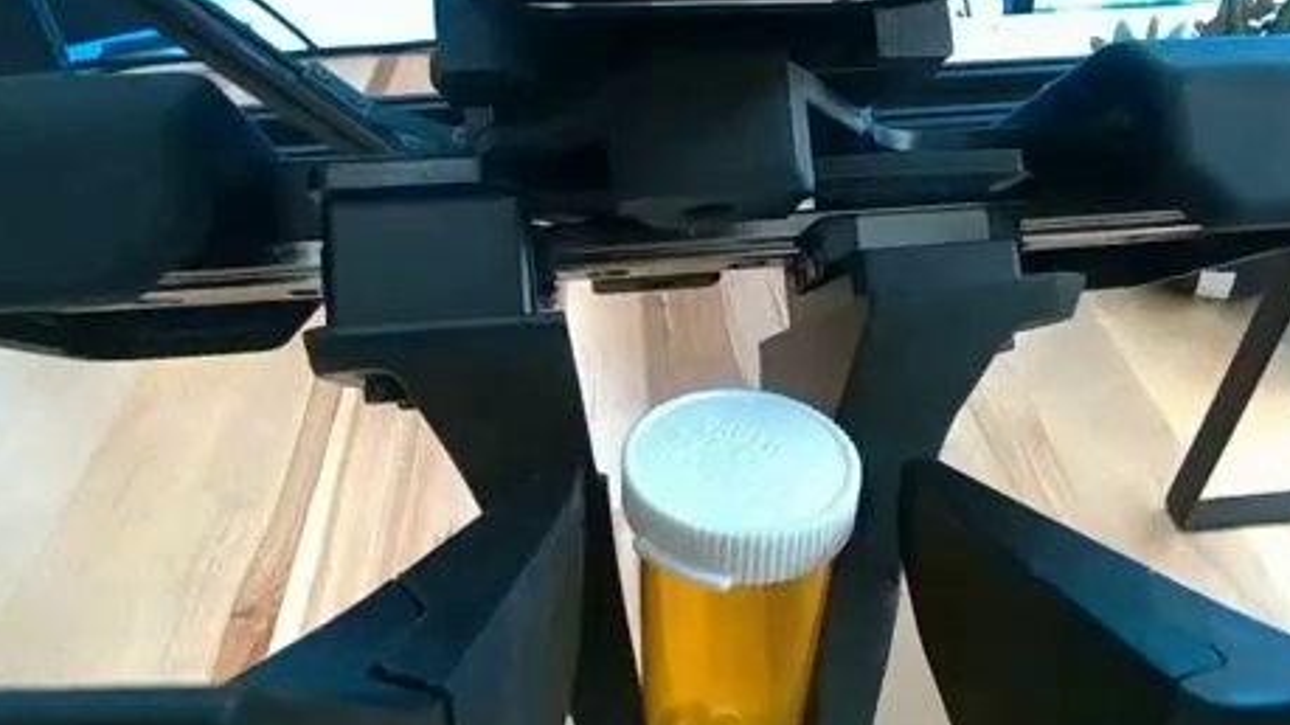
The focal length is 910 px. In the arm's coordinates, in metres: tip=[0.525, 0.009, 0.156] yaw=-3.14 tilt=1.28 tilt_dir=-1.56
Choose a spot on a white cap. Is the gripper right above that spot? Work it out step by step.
White cap: at (740, 481)
Going straight down, the gripper lands at: (758, 495)
Gap right in the image ≈ -0.003 m
Gap up in the image ≈ -0.008 m
Image right, in the arm's axes = (cos(yaw), sin(yaw)) = (cos(-3.14), sin(-3.14)) = (-1.000, -0.002)
Image up, in the arm's axes = (-sin(yaw), cos(yaw)) = (0.002, -1.000)
Move = gap right × image right + gap up × image up = -0.003 × (-1.000, -0.002) + (-0.008) × (0.002, -1.000) = (0.003, 0.008) m
New position = tip + move = (0.525, 0.009) + (0.003, 0.008) = (0.528, 0.017) m
Length of the move = √(0.003² + 0.008²) = 0.009 m
Lined up (within 0.02 m)? 0.009 < 0.02, so yes
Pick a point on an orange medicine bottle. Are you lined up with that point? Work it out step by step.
Orange medicine bottle: at (723, 681)
Going straight down, the gripper lands at: (758, 495)
Gap right in the image ≈ -0.005 m
Gap up in the image ≈ -0.018 m
Image right, in the arm's axes = (cos(yaw), sin(yaw)) = (cos(-3.14), sin(-3.14)) = (-1.000, -0.002)
Image up, in the arm's axes = (-sin(yaw), cos(yaw)) = (0.002, -1.000)
Move = gap right × image right + gap up × image up = -0.005 × (-1.000, -0.002) + (-0.018) × (0.002, -1.000) = (0.005, 0.018) m
New position = tip + move = (0.525, 0.009) + (0.005, 0.018) = (0.530, 0.027) m
Length of the move = √(0.005² + 0.018²) = 0.019 m
Lined up (within 0.02 m)? 0.019 < 0.02, so yes
